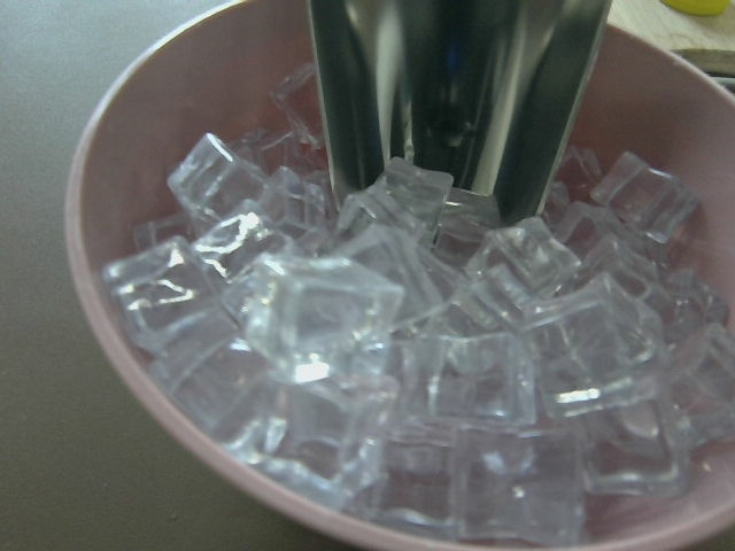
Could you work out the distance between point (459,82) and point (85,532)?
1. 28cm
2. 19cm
2
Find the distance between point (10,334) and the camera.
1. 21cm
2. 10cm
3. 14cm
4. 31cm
1
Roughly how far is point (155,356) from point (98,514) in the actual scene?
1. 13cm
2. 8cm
2
